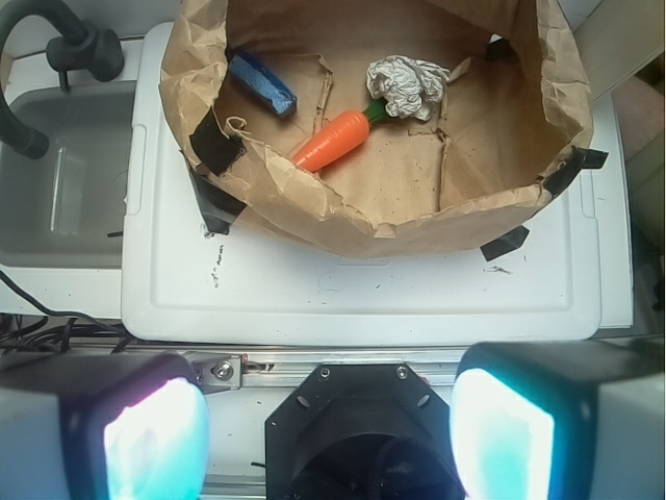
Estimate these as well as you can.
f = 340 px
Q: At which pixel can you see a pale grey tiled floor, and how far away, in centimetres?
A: I can't see the pale grey tiled floor here.
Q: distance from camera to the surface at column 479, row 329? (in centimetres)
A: Roughly 28.1 cm from the viewpoint.
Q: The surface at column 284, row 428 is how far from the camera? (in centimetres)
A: Looks like 25.6 cm.
